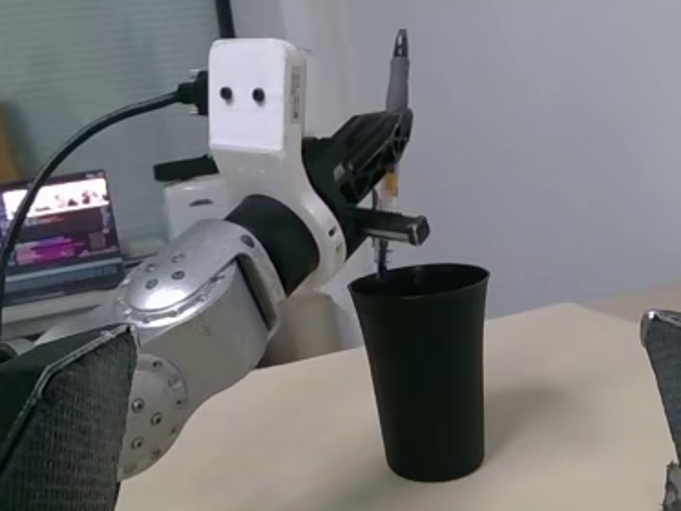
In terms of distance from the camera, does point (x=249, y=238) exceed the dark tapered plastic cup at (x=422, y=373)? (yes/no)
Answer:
no
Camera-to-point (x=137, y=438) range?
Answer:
280 mm
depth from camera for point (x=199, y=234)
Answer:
318 mm
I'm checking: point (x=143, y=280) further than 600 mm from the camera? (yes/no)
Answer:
no
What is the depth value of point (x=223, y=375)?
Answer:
301 mm
